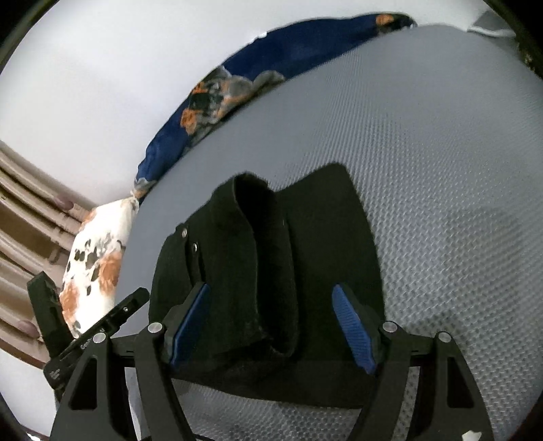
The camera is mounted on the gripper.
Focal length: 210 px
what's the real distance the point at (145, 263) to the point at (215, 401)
approximately 36.1 centimetres

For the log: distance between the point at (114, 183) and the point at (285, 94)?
approximately 85.1 centimetres

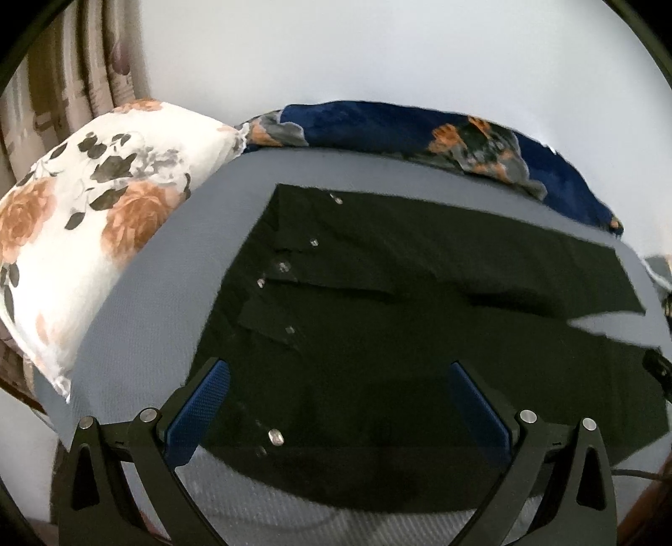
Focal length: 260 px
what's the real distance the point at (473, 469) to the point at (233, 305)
approximately 27.1 centimetres

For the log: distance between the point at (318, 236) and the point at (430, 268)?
approximately 13.4 centimetres

